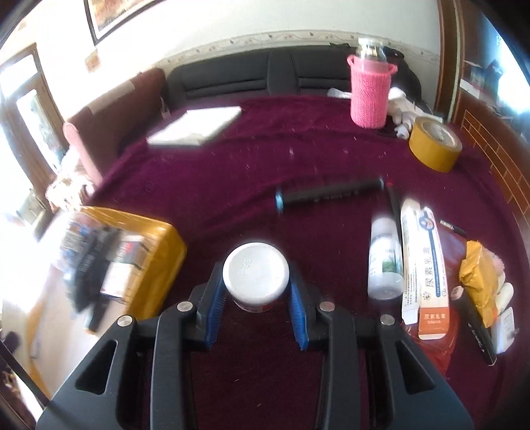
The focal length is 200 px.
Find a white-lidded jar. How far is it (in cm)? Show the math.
Pixel: (255, 274)
Endpoints: (231, 251), (278, 298)
Size in the image = √((278 − 231)² + (298 − 251)²) = 66 px
True size ≈ 3.4 cm
Distance = focal length × true size / size in the image = 200 × 3.4 / 66 = 10.3 cm
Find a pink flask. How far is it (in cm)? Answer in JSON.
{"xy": [370, 92], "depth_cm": 27.2}
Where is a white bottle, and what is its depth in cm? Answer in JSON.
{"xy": [384, 261], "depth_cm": 14.5}
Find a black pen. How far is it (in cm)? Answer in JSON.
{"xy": [331, 193], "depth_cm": 22.7}
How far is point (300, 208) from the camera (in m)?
0.233
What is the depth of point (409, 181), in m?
0.231
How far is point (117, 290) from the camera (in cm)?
15.8
